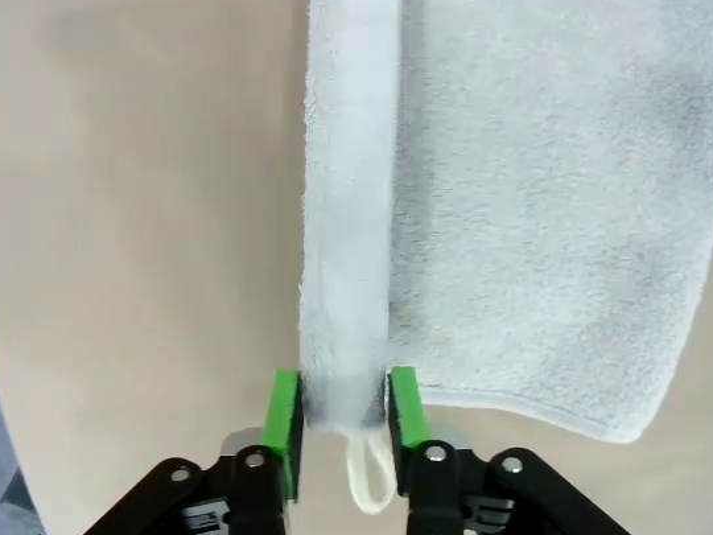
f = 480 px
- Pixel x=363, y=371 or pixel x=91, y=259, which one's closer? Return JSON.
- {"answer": "pixel x=363, y=371"}
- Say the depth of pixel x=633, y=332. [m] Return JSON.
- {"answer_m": 0.163}
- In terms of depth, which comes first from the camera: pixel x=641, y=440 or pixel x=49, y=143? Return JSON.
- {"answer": "pixel x=49, y=143"}
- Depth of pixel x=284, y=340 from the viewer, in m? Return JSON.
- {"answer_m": 0.183}
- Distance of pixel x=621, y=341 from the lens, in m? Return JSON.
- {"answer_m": 0.163}
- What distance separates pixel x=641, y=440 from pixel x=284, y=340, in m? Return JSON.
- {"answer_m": 0.176}
